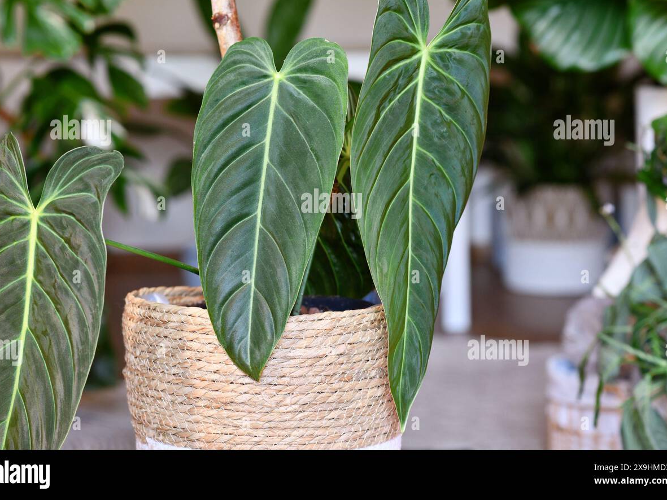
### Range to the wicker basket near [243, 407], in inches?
28 in.

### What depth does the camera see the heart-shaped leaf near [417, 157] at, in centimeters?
69 cm.

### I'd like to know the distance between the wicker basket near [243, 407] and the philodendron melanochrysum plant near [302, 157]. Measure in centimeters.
16 cm.

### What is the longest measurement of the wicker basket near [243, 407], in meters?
0.17 m.

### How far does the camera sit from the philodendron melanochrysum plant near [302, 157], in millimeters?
689 mm.

